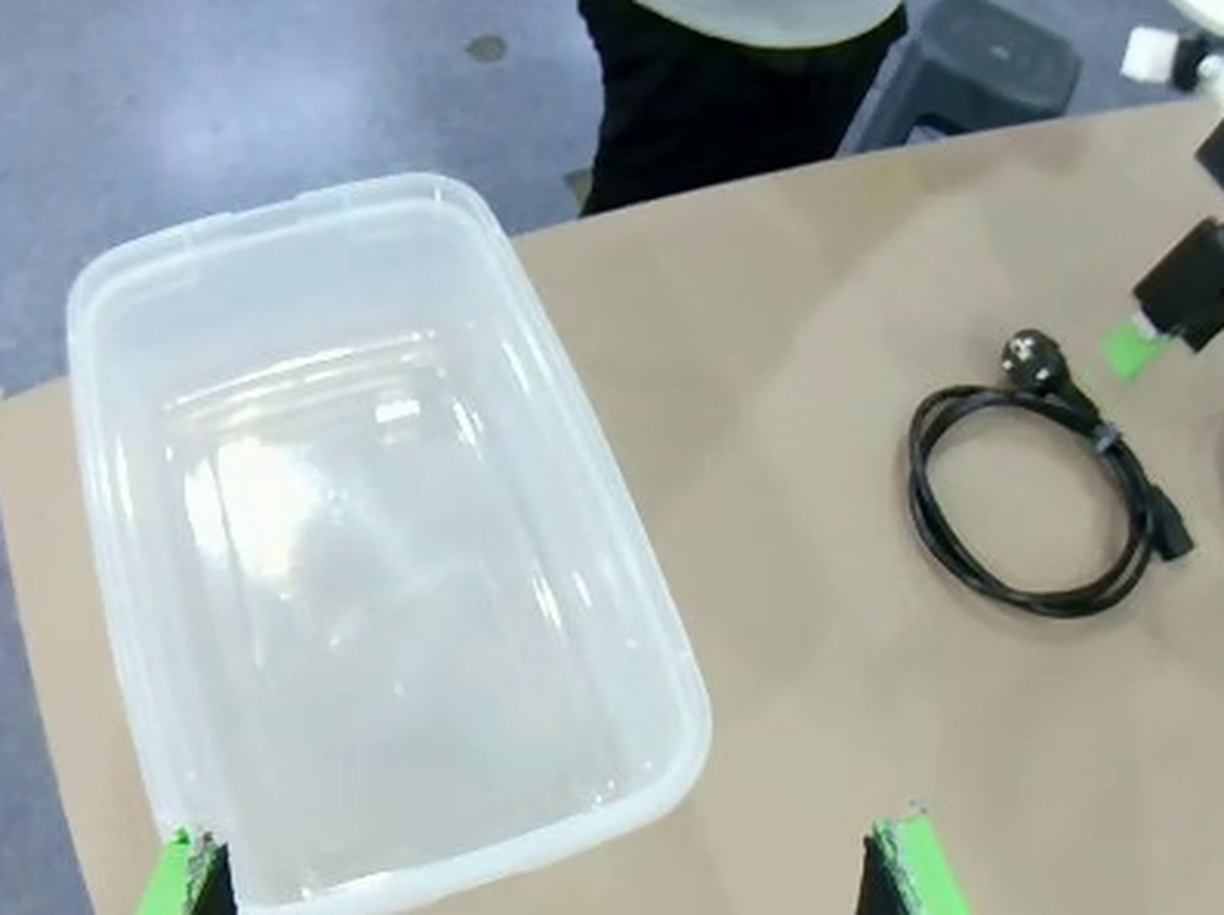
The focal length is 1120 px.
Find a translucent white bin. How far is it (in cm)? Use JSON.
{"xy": [411, 682], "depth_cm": 52.7}
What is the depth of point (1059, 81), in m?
1.509
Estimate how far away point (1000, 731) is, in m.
0.542
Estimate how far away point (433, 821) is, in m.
0.499
